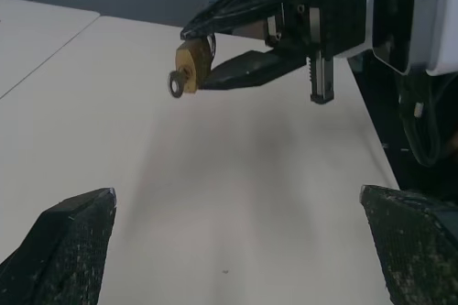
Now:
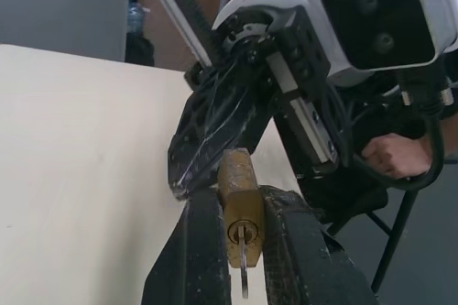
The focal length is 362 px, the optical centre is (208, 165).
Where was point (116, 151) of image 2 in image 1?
[208, 108]
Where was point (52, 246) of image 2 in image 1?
[154, 183]
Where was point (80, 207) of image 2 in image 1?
[177, 153]
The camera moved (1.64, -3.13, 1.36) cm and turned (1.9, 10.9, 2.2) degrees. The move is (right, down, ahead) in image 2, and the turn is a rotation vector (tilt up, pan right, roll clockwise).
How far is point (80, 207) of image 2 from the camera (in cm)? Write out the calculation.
Match in image 1: (177, 153)
Lens distortion: small
With the camera's turn undone = (177, 153) rotated by (-1.9, -10.9, -2.2) degrees = (105, 167)
Disparity in y = 167 - 207 = -40 px
Pixels from centre = 167 - 165 = 2 px
Depth = (focal length * move down - pixels from centre * move ahead) / disparity = (362 * (-3.13) - 2 * 1.36) / (-40) = (-1133.06 - 2.72) / (-40) = -1135.78 / (-40) = 28.4 cm
